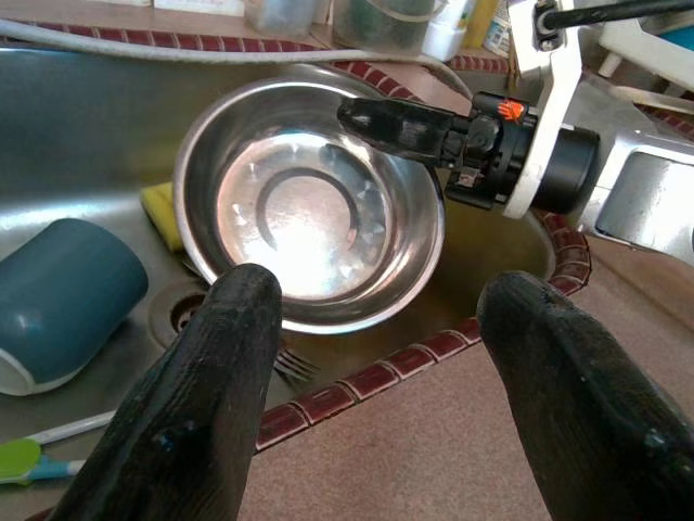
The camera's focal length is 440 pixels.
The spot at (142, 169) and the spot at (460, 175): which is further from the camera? spot at (142, 169)
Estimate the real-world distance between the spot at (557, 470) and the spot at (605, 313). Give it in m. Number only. 0.181
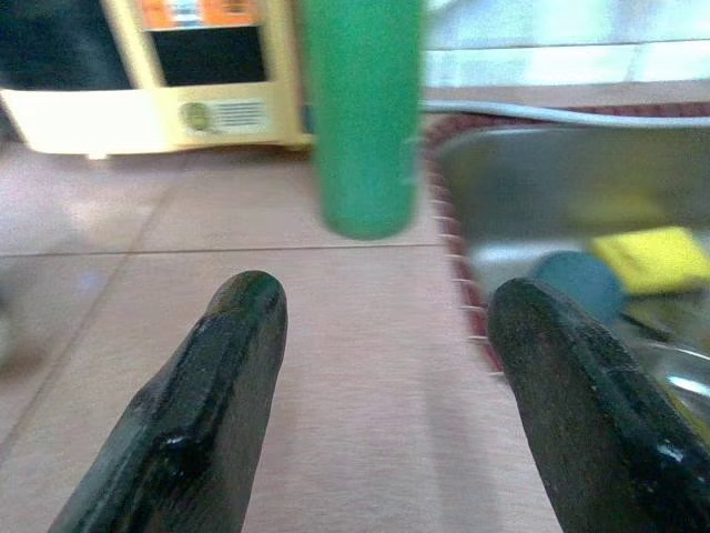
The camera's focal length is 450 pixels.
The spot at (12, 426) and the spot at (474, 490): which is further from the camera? spot at (12, 426)
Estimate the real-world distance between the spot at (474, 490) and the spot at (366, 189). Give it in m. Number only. 0.147
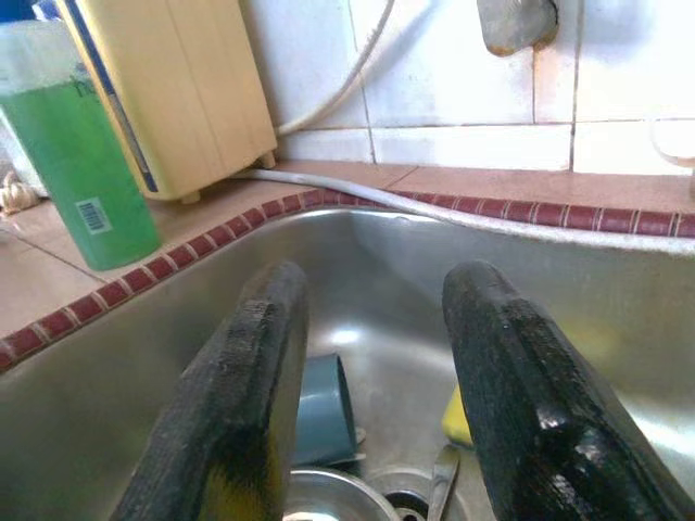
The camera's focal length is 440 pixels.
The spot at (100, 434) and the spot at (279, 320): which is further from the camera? spot at (100, 434)
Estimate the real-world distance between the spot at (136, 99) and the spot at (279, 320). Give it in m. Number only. 0.354
